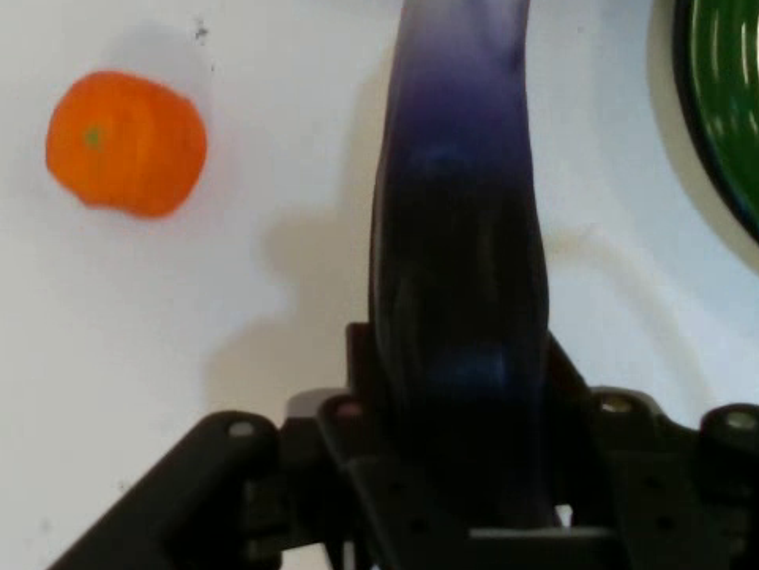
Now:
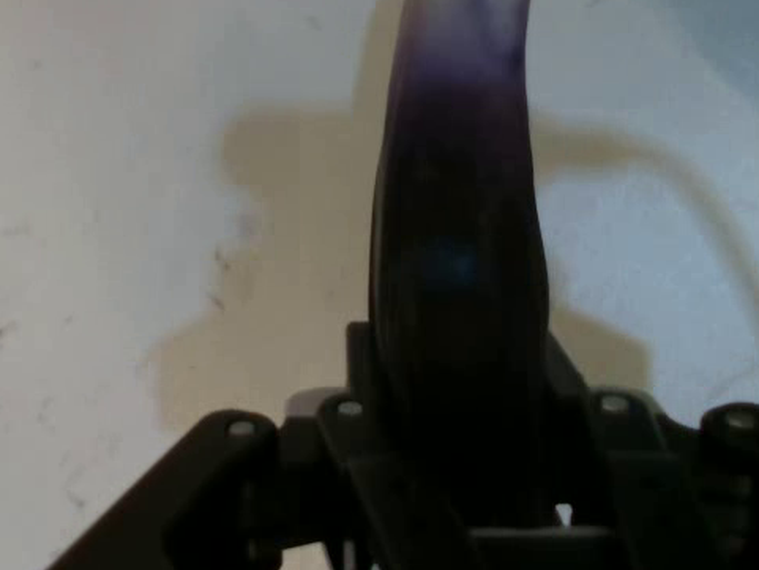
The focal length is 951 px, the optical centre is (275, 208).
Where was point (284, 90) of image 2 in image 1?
[352, 316]
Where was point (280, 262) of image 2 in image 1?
hidden
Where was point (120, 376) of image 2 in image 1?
hidden
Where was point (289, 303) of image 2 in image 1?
hidden
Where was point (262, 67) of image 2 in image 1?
[334, 299]
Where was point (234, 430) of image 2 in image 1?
on the gripper
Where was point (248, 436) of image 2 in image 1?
on the gripper
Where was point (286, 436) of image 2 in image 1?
on the gripper
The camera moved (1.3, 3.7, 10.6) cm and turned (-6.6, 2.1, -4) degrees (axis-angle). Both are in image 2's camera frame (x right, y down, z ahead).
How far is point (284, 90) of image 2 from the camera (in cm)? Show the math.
Match in image 1: (352, 316)
Lens distortion: small
Without the rotation = (352, 316) rotated by (6.6, -2.1, 4) degrees = (313, 210)
Parallax in y = 210 − 90 = 120 px
Pixels from centre = 210 − 208 = 2 px
Depth = (focal length × move down − pixels from centre × move ahead) / parallax = (951 × 3.7 − 2 × 10.6) / 120 = (3518.7 − 21.2) / 120 = 3497.5 / 120 = 29.1 cm
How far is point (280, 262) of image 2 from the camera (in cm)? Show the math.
Match in image 1: hidden, so can't triangulate
Estimated depth ≈ 29.4 cm
